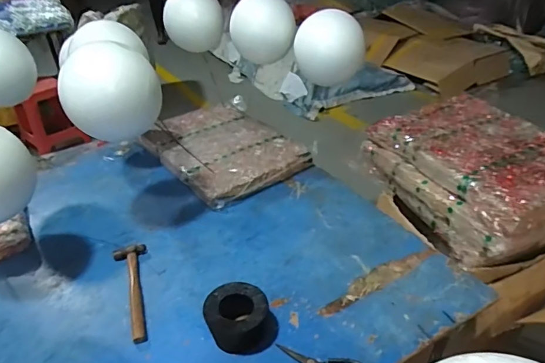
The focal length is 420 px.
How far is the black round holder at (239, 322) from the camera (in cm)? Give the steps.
Edges: (235, 282), (235, 354)
True size ≈ 13.5 cm
Size in pixels = 354 - 282 = 72 px
Depth = focal length × true size / size in pixels = 420 × 13.5 / 72 = 78.8 cm
